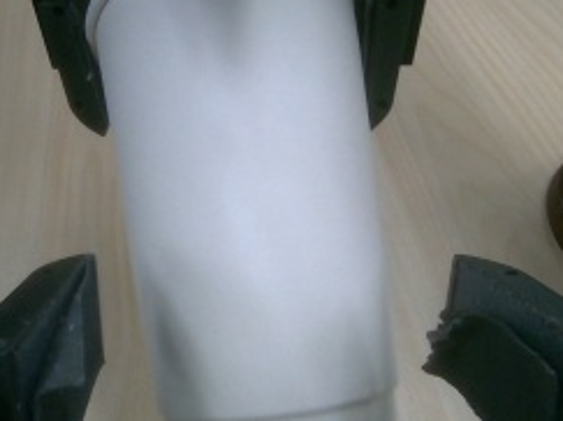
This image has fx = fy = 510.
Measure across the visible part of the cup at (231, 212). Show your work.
Actual span ≈ 5.6 cm
Edges: (128, 228), (375, 192)
Span in pixels = sqrt((375 - 128)^2 + (228 - 192)^2) = 250 px
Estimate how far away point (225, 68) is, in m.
0.102
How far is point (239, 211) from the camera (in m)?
0.100
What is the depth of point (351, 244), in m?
0.104
